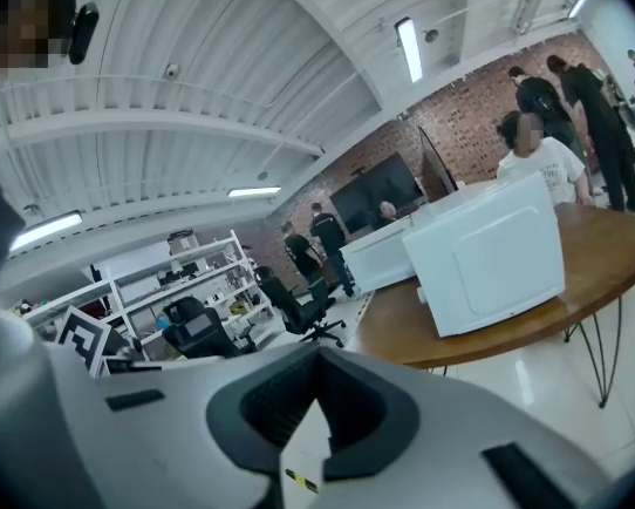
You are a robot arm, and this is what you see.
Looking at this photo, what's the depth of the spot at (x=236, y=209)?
3.73 meters
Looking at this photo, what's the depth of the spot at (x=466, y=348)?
0.27 meters
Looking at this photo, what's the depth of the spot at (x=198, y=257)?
2.72 meters
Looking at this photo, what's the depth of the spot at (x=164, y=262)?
2.05 meters
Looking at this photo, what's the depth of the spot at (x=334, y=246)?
2.79 meters
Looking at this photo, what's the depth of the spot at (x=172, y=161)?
1.83 meters
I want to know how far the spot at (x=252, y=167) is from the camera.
3.02 meters
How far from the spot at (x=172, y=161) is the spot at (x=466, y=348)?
3.10 meters
